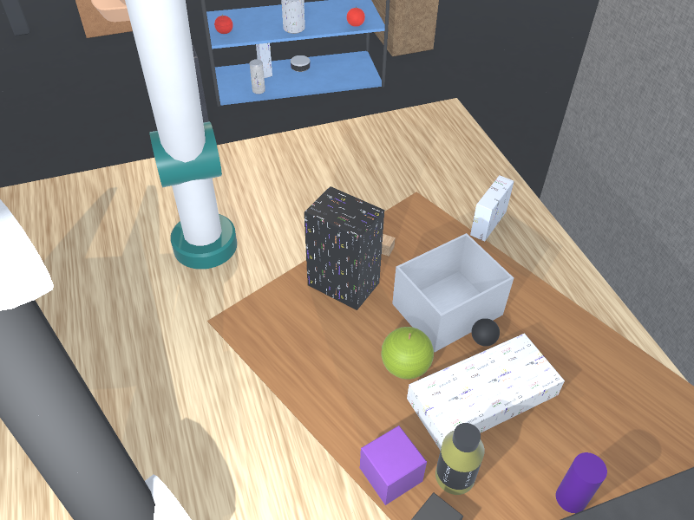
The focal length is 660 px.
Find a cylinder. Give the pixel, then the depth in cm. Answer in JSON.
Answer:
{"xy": [580, 482], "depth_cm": 73.5}

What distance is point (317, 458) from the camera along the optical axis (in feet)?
2.728

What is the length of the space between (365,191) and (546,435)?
0.526 metres

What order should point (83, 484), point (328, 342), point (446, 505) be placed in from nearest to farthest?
1. point (83, 484)
2. point (446, 505)
3. point (328, 342)

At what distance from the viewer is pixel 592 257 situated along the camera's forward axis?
157.9 centimetres

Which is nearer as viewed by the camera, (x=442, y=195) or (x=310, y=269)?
(x=310, y=269)

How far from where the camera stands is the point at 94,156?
2465 millimetres

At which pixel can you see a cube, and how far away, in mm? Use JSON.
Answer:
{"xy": [388, 244], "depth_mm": 1056}

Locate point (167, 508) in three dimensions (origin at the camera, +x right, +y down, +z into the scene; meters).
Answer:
(-0.165, 0.229, 0.608)

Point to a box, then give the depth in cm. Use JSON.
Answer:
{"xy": [485, 388], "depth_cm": 85.9}

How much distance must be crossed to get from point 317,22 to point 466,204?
5.699ft

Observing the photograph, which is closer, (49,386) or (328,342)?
(49,386)

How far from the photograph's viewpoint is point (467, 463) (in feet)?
2.445

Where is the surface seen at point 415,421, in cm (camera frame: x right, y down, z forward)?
(9.1, 21.3, 86.7)

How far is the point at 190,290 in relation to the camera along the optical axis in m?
1.017

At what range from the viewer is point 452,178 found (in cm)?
120.6

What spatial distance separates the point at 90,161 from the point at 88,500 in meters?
2.108

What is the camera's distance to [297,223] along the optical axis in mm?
1121

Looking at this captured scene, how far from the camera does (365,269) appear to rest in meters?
0.949

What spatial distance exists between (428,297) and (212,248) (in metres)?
0.345
